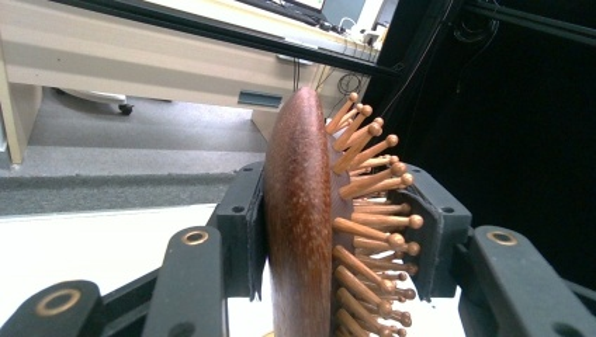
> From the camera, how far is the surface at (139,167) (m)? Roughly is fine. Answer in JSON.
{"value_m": 1.32}
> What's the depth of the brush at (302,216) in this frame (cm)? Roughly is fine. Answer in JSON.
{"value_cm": 7}
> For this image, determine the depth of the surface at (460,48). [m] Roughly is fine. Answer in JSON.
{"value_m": 1.22}
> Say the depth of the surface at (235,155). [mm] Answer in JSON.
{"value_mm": 1645}
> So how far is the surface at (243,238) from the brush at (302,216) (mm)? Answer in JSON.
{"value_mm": 18}
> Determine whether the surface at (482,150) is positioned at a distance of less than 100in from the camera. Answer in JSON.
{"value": true}
